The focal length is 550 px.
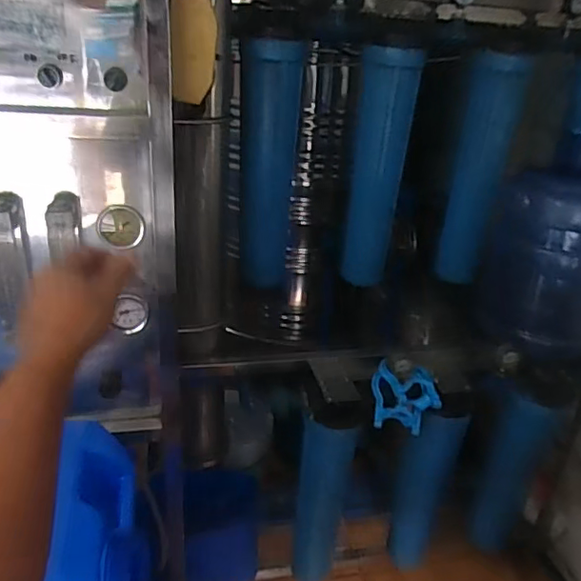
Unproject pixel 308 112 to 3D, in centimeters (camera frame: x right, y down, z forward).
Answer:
(6.9, -69.1, 214.0)

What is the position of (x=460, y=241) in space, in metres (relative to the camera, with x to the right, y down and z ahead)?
(0.430, -0.124, 1.393)

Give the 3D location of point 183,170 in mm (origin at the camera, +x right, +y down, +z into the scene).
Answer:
(-198, -221, 1017)

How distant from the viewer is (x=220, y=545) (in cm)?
146.9

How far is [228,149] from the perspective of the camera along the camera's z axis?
1460 millimetres

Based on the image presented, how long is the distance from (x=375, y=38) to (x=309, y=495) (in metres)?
1.01

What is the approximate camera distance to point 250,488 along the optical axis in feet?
5.04

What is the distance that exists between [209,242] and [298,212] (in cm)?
123.8

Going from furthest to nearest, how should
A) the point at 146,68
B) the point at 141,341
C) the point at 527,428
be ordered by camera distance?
1. the point at 527,428
2. the point at 141,341
3. the point at 146,68

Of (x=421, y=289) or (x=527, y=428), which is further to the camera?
(x=421, y=289)

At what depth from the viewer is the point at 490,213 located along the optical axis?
1349mm

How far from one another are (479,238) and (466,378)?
0.37 meters

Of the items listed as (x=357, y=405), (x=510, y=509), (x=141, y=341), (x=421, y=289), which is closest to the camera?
(x=141, y=341)

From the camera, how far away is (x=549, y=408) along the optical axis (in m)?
1.40

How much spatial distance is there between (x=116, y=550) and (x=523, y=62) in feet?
3.93

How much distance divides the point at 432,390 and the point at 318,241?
1270 millimetres

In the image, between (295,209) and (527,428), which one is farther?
(295,209)

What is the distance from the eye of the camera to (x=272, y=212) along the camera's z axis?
4.004ft

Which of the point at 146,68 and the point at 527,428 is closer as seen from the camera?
the point at 146,68

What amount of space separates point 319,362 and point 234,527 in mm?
568

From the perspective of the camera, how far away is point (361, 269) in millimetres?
1312

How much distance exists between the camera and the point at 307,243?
7.714 feet

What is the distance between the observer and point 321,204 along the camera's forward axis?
7.489ft
